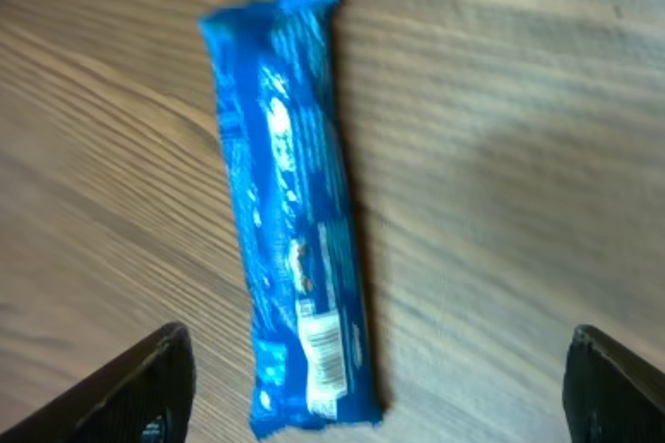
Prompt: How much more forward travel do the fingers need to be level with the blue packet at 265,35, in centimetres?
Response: 14.3 centimetres along the approach axis.

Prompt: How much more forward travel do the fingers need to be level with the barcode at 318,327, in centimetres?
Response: 10.1 centimetres along the approach axis.

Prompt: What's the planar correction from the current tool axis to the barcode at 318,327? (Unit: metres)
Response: The sideways and vertical offset from the gripper's axis to the barcode at 318,327 is 0.024 metres to the left and 0.086 metres down.

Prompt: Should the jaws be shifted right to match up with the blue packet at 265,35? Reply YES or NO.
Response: NO.

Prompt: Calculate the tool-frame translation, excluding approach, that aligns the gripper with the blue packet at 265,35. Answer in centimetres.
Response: Aligning the claw with the blue packet at 265,35 in the tool frame takes 4.4 centimetres to the left and 2.2 centimetres up.

